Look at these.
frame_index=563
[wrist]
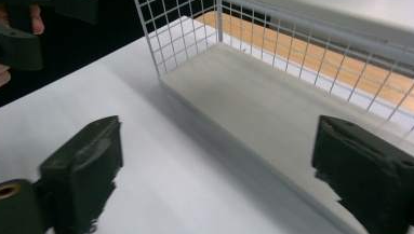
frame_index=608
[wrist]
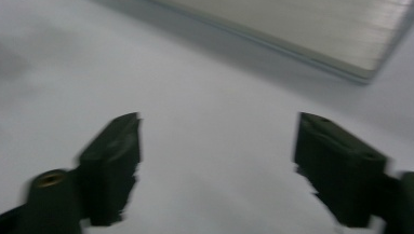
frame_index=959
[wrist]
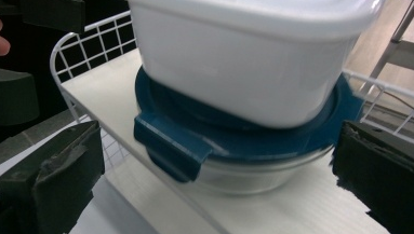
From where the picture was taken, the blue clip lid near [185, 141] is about 12.3cm away.
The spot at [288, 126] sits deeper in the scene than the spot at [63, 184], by 7.2cm.
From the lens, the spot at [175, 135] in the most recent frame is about 12.6cm away.
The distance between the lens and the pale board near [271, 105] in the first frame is 34.2cm.
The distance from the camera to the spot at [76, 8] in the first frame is 21.1cm.
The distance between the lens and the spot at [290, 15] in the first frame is 15.5cm.
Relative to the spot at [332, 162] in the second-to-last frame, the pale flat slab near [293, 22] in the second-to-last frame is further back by 17.9cm.
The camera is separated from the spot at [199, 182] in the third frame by 18.0cm.
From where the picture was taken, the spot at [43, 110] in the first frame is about 40.4cm away.
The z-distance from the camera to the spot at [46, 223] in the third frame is 5.4cm.
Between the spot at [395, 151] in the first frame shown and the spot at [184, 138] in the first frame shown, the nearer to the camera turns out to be the spot at [395, 151] in the first frame shown.
